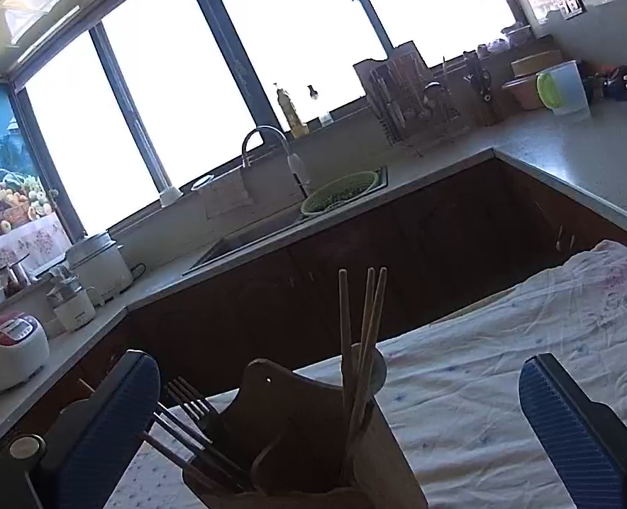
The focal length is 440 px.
the spot at pixel (128, 39) range from camera (m): 2.0
camera range to the spot at pixel (16, 187) (m): 2.0
distance to the spot at pixel (143, 60) minus distance to the spot at pixel (503, 23) (m): 0.4
farther of the spot at pixel (298, 259) and the spot at pixel (291, 32): spot at pixel (291, 32)
measured depth of the spot at pixel (158, 344) (m): 1.6
3D dist the spot at pixel (158, 344) to the spot at pixel (503, 23) (m): 2.0
